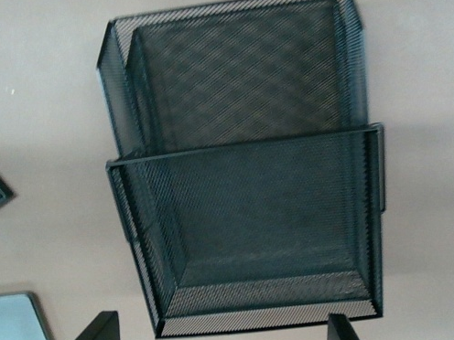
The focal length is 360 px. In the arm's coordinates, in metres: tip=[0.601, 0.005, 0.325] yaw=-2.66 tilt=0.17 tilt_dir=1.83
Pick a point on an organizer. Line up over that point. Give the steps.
Organizer: pixel (246, 175)
Spot straight below the gripper: (248, 170)
Error right in the image ≈ -0.003 m
Error up in the image ≈ -0.008 m
Image right, in the arm's axes = (cos(yaw), sin(yaw)) = (cos(-2.66), sin(-2.66)) = (-0.886, -0.463)
Image up, in the arm's axes = (-sin(yaw), cos(yaw)) = (0.463, -0.886)
Move = error right × image right + error up × image up = -0.003 × (-0.886, -0.463) + (-0.008) × (0.463, -0.886) = (-0.001, 0.008) m
New position = tip + move = (0.601, 0.005) + (-0.001, 0.008) = (0.600, 0.013) m
Distance to move = √((-0.001)² + 0.008²) = 0.008 m
Lined up before the move (within 0.02 m)? 0.008 < 0.02, so yes
